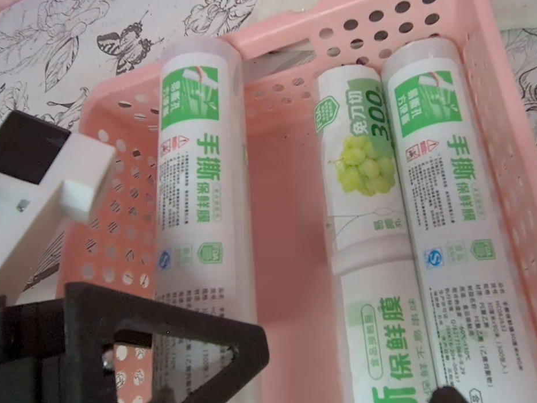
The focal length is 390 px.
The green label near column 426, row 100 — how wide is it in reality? 3cm
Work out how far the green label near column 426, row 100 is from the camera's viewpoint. 21cm
